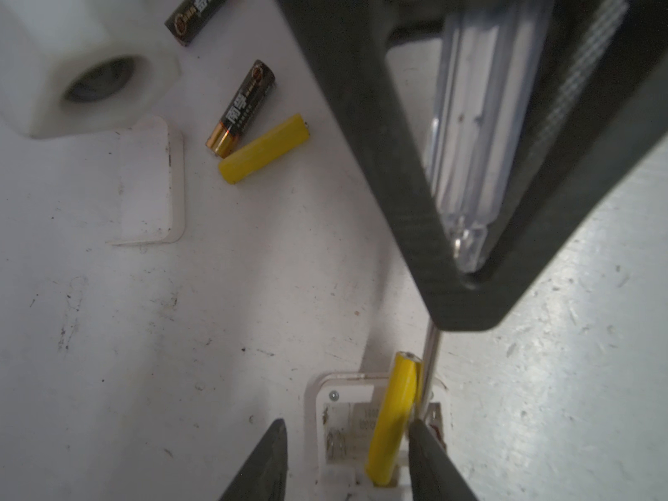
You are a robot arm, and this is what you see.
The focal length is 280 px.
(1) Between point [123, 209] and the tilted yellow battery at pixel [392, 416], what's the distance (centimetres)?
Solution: Close to 15.7 centimetres.
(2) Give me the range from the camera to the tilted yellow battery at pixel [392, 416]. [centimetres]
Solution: Maybe 10.1 centimetres.
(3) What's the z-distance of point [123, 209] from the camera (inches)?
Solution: Around 5.8 inches.
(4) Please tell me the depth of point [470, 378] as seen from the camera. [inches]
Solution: 4.3 inches, roughly.
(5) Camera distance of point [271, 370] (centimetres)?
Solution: Estimated at 12.5 centimetres.
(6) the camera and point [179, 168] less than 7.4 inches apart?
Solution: Yep.
